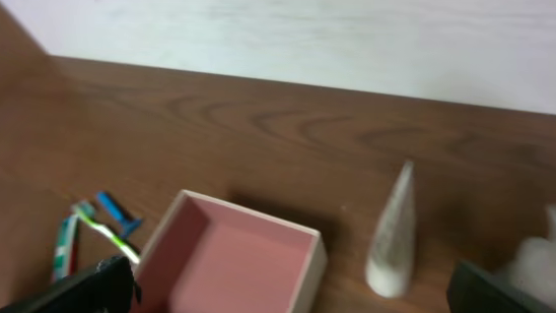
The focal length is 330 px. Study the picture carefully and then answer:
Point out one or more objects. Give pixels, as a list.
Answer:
- white tube (393, 233)

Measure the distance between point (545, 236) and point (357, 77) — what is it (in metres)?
0.35

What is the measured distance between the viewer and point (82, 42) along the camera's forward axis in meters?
0.82

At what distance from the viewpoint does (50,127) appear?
0.73m

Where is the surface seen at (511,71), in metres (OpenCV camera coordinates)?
(0.326, -0.118, 0.449)

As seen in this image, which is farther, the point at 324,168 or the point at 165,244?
the point at 324,168

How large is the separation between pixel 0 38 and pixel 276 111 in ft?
2.54

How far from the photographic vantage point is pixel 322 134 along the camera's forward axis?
1.820 feet

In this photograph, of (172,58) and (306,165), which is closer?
(306,165)

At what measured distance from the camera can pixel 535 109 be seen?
481mm

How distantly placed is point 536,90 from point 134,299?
60.3 centimetres

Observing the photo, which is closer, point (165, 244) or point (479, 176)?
point (165, 244)

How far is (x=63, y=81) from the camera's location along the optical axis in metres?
0.83

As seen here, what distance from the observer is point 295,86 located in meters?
0.64

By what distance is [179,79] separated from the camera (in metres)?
0.73

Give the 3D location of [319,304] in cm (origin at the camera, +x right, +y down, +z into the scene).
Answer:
(5.1, 18.1, 39.8)

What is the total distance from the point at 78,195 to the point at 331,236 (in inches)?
17.93

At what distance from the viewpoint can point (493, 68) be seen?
45.6cm
